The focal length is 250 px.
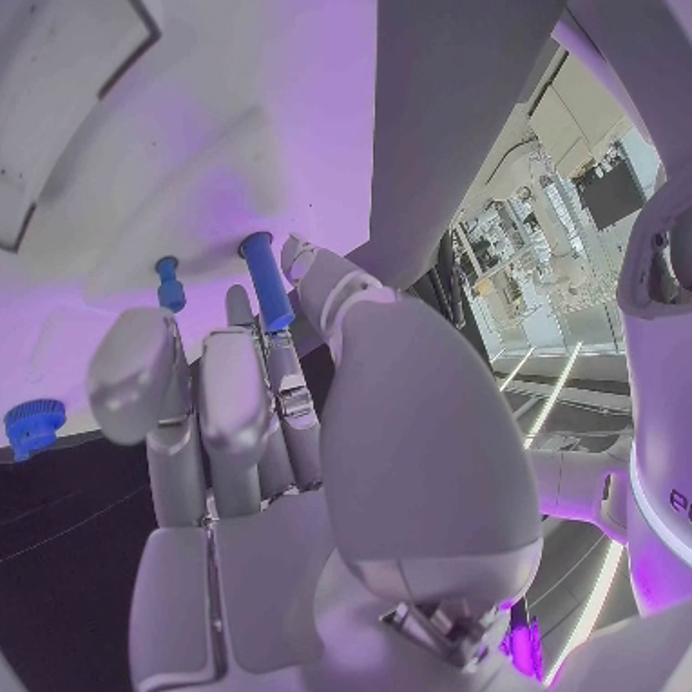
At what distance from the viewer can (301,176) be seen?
116 millimetres

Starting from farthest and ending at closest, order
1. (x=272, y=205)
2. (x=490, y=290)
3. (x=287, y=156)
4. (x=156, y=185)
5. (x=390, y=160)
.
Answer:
(x=490, y=290) → (x=390, y=160) → (x=272, y=205) → (x=287, y=156) → (x=156, y=185)

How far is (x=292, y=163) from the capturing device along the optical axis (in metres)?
0.105

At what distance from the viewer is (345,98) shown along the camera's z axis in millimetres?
88

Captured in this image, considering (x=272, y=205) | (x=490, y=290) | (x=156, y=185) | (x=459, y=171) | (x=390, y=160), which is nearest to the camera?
(x=156, y=185)

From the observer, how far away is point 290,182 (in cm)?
11.5

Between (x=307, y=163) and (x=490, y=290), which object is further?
(x=490, y=290)

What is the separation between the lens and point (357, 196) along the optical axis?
161 mm

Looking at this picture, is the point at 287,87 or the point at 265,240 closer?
the point at 287,87

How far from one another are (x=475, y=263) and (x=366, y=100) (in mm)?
3159

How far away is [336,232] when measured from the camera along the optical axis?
7.42 inches

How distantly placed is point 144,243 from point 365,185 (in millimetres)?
135

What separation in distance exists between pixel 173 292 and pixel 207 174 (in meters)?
0.046

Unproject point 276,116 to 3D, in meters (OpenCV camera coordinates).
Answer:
(-0.027, -0.073, 0.079)

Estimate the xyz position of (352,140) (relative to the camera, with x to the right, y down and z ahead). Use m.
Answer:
(0.004, -0.087, 0.112)

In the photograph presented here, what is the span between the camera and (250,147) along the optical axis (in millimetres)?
84

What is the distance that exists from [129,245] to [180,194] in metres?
0.031

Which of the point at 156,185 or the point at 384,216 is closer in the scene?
the point at 156,185

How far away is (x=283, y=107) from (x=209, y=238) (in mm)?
63

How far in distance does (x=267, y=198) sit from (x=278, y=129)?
3.5 cm

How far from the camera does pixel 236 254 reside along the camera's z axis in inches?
5.27

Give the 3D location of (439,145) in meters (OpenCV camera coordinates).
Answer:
(0.071, -0.121, 0.155)

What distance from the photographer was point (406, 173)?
0.549 feet
